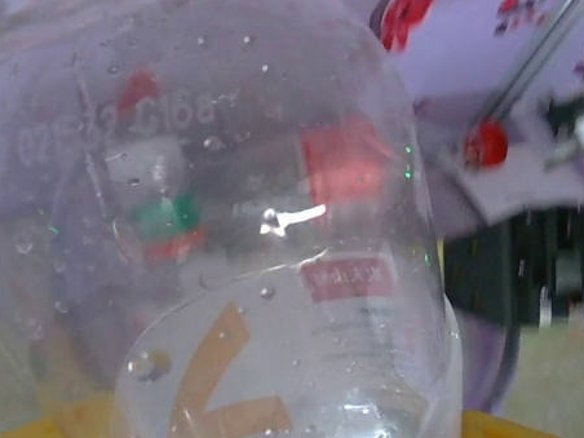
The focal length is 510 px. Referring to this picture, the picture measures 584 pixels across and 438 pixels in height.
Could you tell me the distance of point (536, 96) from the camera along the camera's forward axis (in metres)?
0.805

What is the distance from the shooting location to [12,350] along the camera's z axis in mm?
464

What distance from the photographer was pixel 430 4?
62.1cm

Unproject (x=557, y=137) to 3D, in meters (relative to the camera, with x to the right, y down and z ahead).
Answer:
(0.143, -0.044, 0.278)

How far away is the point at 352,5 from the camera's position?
56.8 centimetres

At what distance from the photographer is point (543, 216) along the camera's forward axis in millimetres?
253

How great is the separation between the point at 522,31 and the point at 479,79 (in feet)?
0.276

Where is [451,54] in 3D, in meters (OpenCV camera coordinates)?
(0.219, -0.225, 0.712)

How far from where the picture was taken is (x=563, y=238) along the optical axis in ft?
0.830

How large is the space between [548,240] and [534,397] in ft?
1.364

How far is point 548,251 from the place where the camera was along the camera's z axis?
0.253 meters

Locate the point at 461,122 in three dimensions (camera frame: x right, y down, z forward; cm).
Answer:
(28.5, -16.2, 86.6)

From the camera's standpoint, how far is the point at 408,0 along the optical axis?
0.599 meters

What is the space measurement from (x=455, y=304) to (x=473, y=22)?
1.747ft

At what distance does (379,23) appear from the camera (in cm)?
60.6
